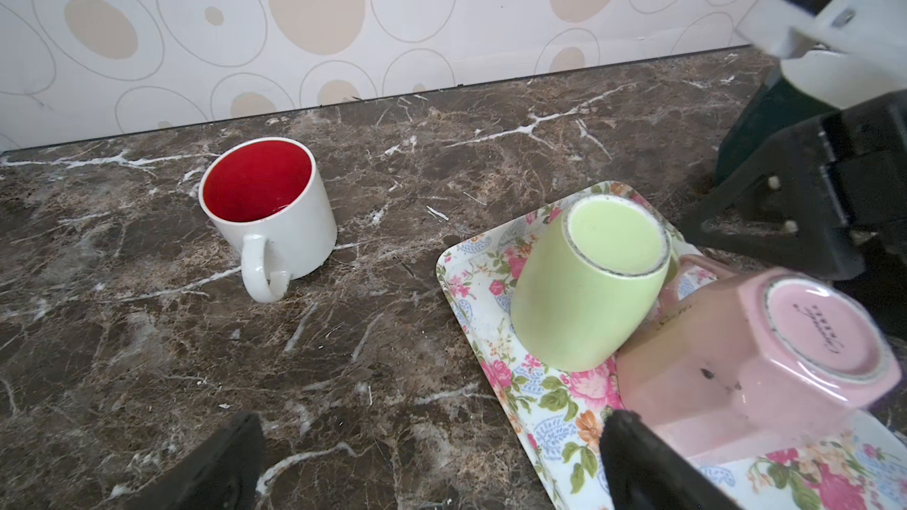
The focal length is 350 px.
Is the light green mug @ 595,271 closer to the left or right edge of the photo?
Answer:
Right.
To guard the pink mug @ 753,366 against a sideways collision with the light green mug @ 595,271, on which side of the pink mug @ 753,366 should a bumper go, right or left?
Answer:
Left.
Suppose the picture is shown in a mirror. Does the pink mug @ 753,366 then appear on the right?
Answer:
No.
